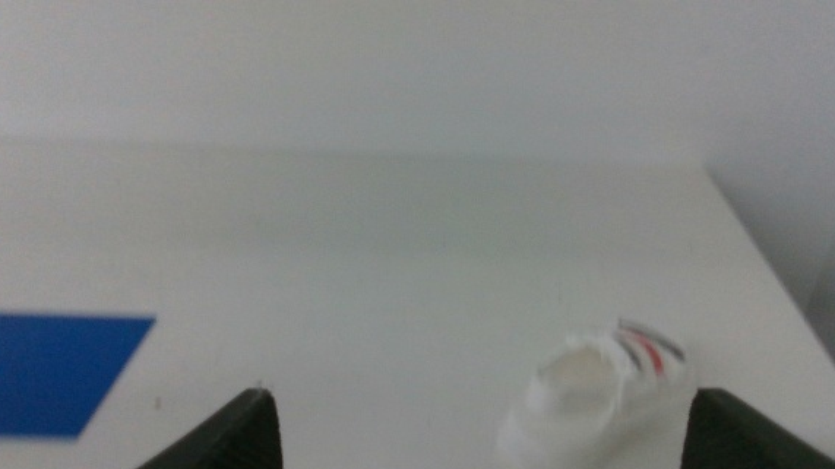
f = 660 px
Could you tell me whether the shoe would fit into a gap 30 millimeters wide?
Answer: No
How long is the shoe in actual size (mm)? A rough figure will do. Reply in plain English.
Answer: Around 107 millimeters, longest side.
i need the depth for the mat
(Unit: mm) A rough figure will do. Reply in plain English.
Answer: Estimated at 357 millimeters.
